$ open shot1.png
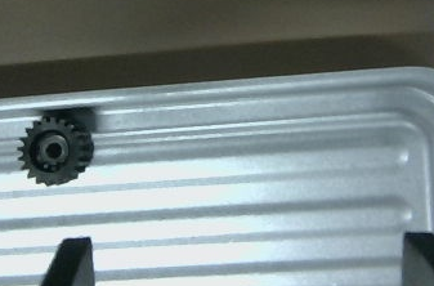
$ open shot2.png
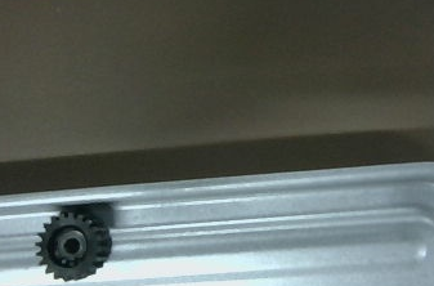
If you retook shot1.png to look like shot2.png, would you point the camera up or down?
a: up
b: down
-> a
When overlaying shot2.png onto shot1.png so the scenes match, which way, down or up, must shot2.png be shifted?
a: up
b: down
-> a
